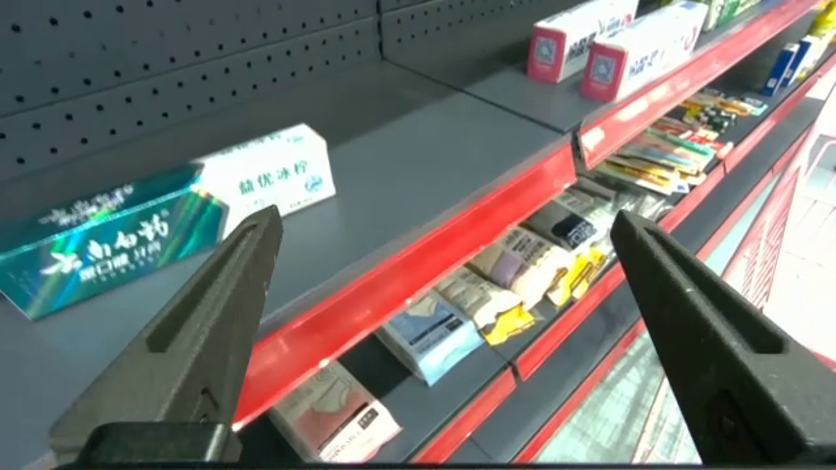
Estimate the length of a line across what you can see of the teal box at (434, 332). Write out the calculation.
Actual size ~ 12.7 cm
Edges: (401, 360), (459, 312)
Size in the image = sqrt((459 - 401)**2 + (360 - 312)**2) = 75 px
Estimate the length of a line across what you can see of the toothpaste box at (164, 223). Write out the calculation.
Actual size ~ 6.1 cm
Edges: (148, 178), (178, 260)
Size in the image = sqrt((178 - 148)**2 + (260 - 178)**2) = 87 px
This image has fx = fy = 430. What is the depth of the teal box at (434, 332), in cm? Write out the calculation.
Depth = focal length * actual size / size in the image = 430 * 12.7 / 75 = 72.8 cm
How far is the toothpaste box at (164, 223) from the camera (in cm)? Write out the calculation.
Depth = focal length * actual size / size in the image = 430 * 6.1 / 87 = 30.1 cm
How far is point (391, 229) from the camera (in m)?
0.323
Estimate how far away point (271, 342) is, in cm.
26.7
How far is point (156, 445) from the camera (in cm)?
6.4
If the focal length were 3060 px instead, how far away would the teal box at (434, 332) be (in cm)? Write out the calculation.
Depth = focal length * actual size / size in the image = 3060 * 12.7 / 75 = 518.2 cm
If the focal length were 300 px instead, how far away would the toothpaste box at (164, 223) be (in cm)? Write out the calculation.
Depth = focal length * actual size / size in the image = 300 * 6.1 / 87 = 21.0 cm
